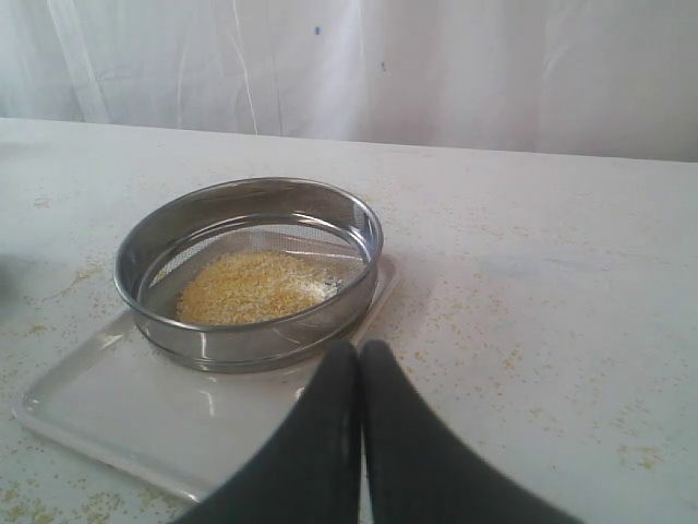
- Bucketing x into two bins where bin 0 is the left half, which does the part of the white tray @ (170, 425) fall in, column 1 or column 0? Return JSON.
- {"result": "column 0"}
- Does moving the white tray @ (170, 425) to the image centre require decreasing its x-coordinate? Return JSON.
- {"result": "no"}
